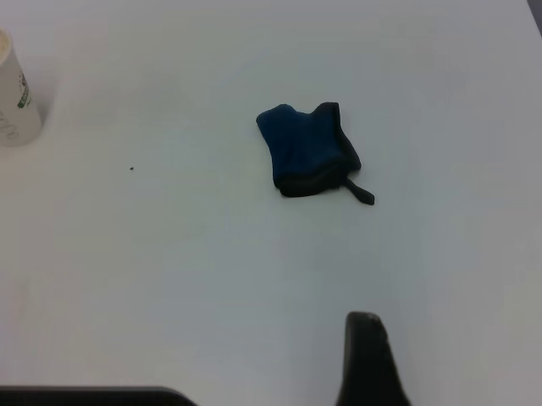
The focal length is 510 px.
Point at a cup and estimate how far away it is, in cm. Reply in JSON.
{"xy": [19, 116], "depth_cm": 58.3}
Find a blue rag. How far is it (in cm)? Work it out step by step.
Position in the image: (313, 156)
Opposite edges: (273, 175), (351, 145)
Size in pixels = √((351 − 273)² + (175 − 145)²) = 84 px
Real size ≈ 9.8 cm
Depth = focal length × real size ÷ size in pixels = 510 × 9.8 ÷ 84 = 59.5 cm
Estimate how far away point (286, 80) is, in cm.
66.4
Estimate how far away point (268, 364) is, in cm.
47.1
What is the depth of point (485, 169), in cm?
57.8
